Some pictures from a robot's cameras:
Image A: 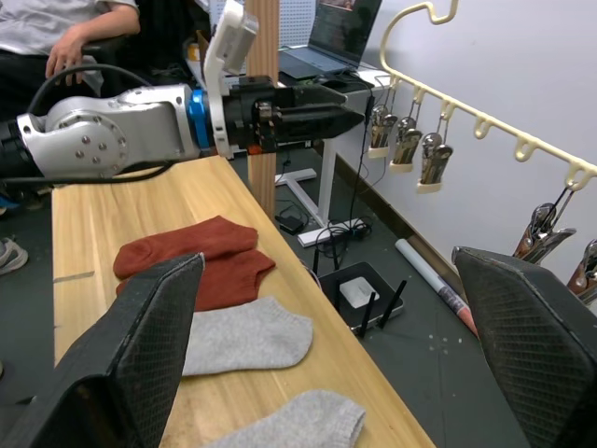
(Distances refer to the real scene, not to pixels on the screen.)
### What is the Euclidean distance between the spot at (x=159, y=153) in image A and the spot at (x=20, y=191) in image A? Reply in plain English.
About 0.103 m apart.

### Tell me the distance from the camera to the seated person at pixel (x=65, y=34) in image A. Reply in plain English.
About 1.084 m from the camera.

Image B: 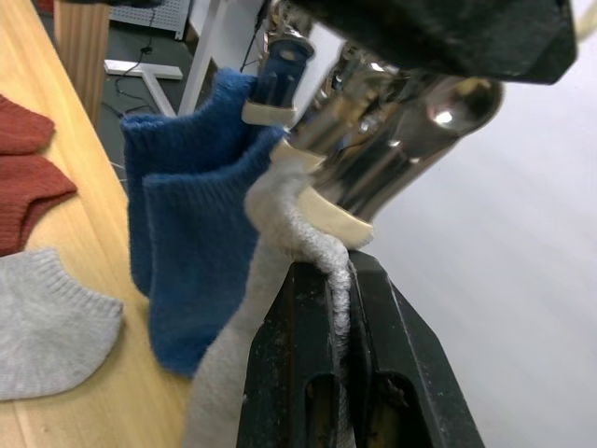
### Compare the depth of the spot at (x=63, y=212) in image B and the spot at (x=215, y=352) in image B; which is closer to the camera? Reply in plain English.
The spot at (x=215, y=352) in image B, it seems.

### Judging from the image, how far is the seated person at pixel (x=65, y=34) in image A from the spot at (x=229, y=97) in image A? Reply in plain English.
Approximately 1.127 m.

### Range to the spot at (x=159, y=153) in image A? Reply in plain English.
That's 0.288 m.

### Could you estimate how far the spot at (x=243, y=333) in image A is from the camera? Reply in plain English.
Depth: 0.420 m.

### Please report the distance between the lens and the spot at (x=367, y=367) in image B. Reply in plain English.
Maybe 0.061 m.

